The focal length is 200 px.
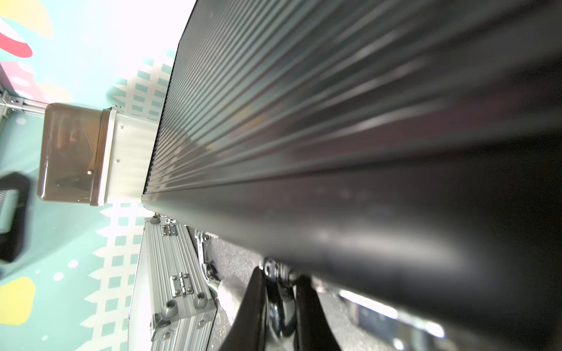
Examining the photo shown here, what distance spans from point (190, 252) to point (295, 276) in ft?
0.867

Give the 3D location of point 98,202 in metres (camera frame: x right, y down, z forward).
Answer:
(-0.354, 0.059, 0.388)

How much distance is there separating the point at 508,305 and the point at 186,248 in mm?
332

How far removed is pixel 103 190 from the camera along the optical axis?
388 millimetres

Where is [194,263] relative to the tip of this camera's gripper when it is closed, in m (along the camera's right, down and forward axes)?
(-0.117, 0.072, 0.183)

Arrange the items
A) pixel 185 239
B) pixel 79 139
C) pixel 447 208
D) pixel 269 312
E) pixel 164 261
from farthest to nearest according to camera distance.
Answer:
pixel 79 139 → pixel 185 239 → pixel 164 261 → pixel 269 312 → pixel 447 208

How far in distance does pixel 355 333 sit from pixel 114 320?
0.819 meters

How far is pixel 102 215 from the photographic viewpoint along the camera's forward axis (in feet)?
2.159

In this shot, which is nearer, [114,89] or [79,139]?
[79,139]

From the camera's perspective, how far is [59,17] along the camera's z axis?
40.8 centimetres

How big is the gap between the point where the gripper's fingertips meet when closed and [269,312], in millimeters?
16

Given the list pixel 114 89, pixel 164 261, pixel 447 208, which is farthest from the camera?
pixel 114 89

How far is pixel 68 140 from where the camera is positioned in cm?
35.5

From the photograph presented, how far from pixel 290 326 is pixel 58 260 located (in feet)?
2.704

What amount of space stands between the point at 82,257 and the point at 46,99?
0.470m

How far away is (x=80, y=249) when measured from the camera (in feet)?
1.973

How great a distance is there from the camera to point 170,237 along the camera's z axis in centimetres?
31.4

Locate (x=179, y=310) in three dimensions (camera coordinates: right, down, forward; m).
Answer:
(-0.105, 0.141, 0.212)

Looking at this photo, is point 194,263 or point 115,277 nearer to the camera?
point 194,263

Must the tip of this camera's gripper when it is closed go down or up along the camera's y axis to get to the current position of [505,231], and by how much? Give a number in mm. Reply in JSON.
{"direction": "up", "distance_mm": 41}

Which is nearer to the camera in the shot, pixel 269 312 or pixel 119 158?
pixel 269 312

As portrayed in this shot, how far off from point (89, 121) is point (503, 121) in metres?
0.518

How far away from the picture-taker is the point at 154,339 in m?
0.195

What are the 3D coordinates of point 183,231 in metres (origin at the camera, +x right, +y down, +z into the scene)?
(-0.160, 0.098, 0.337)

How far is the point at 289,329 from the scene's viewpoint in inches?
3.10

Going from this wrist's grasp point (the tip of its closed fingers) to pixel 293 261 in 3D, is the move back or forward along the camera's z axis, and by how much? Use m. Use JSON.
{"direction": "back", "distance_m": 0.028}

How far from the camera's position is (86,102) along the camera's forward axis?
63.8cm
